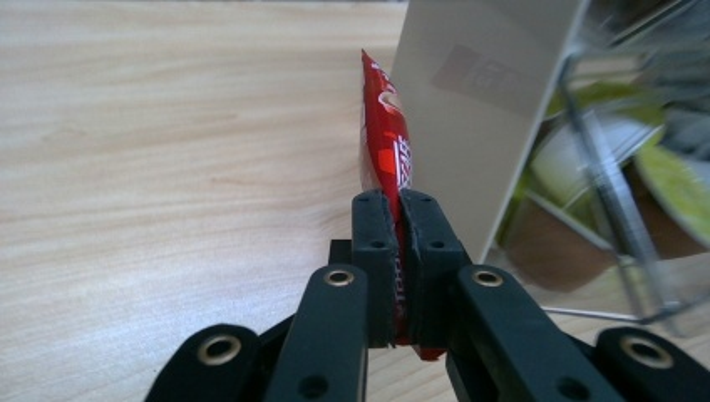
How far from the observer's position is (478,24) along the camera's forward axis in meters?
0.143

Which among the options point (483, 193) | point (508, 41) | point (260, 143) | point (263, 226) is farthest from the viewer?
point (260, 143)

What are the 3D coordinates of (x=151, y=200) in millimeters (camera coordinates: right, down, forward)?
(-113, 0, 203)

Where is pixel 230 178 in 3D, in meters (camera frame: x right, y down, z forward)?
(-0.075, -0.013, 0.222)

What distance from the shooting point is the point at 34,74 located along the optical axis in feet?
0.805

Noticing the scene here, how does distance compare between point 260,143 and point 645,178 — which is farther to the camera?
point 260,143

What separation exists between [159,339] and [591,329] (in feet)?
0.726

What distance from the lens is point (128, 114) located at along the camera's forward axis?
0.782 feet

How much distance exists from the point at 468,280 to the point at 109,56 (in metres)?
0.313

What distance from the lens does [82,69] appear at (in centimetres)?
25.7

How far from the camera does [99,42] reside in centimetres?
27.8

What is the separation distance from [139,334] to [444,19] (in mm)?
196

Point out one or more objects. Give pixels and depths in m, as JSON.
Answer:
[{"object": "red sachet", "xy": [385, 126], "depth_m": 0.122}]

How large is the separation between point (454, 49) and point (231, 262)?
0.149m

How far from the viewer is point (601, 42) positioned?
0.118 meters

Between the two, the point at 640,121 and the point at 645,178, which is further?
the point at 640,121

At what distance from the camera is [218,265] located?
0.186m

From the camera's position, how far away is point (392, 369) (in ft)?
0.560
